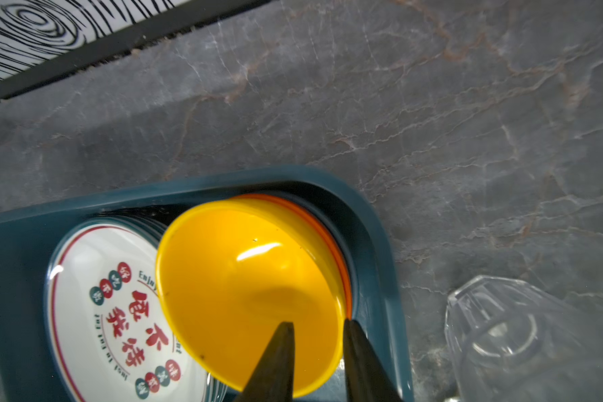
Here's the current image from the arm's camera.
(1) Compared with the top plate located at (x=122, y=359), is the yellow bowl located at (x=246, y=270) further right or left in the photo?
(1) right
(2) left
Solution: 1
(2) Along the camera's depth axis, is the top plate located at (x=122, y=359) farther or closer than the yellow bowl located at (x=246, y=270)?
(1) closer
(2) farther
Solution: 2
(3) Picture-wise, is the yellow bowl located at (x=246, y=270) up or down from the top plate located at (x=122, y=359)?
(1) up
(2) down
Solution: 1
